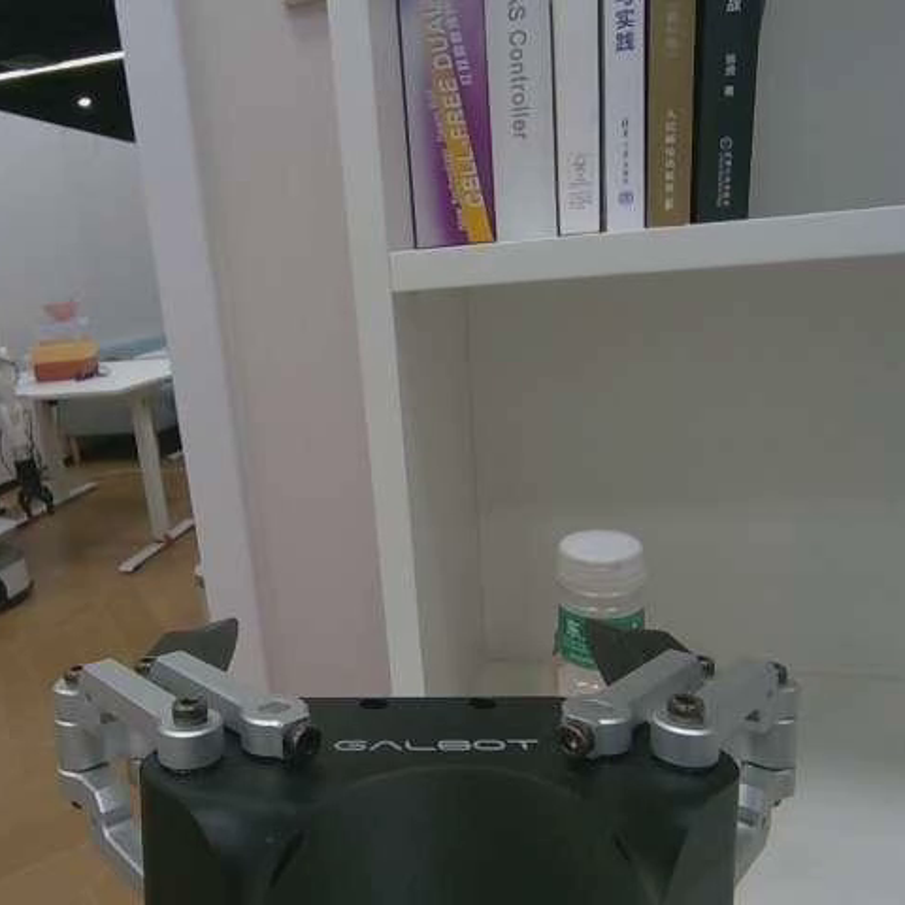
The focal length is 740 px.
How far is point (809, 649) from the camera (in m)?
0.571
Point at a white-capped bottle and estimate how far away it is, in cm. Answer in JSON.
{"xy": [600, 564], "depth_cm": 33.9}
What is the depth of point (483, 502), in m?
0.610
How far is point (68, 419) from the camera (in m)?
4.439
